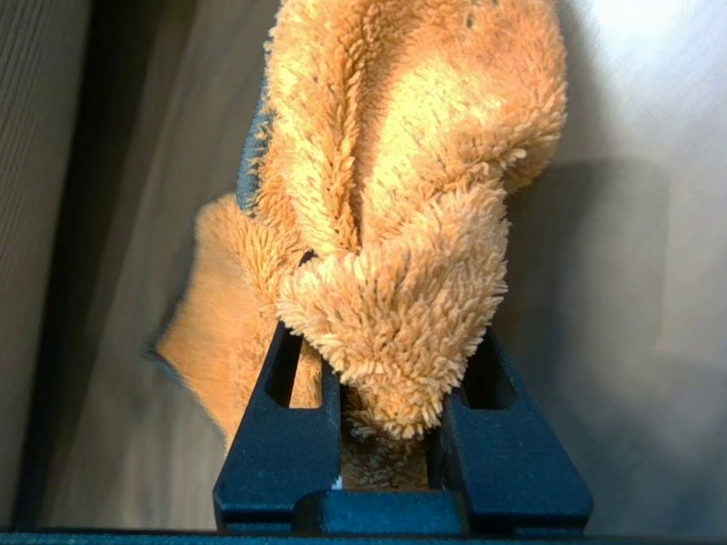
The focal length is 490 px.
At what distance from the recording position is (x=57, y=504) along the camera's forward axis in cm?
22.1

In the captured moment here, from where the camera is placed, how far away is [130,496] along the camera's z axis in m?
0.18

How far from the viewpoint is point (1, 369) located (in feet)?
0.68

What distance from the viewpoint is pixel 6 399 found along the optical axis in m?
0.21

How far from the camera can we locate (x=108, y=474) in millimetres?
192

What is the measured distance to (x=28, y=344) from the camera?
0.713 ft

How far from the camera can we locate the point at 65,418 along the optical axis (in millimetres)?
219

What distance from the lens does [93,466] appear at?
0.652 feet

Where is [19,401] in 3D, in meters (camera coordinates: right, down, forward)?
(-0.166, 0.062, 0.224)

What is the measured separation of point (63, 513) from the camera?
21.7cm
